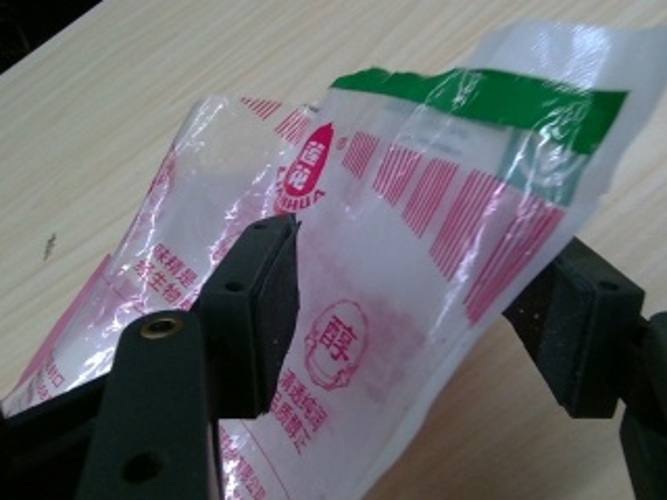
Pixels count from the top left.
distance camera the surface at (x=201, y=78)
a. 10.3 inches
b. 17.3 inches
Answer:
a.
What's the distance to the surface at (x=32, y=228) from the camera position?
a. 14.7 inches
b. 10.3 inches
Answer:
b.
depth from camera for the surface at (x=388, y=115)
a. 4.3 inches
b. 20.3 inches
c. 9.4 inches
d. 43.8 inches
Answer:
a.
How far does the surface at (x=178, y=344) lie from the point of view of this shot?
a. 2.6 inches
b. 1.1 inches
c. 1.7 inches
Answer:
a.
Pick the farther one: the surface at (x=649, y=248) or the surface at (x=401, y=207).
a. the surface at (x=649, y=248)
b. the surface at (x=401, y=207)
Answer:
a.
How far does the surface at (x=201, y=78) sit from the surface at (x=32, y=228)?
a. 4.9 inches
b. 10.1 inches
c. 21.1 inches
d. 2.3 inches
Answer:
a.
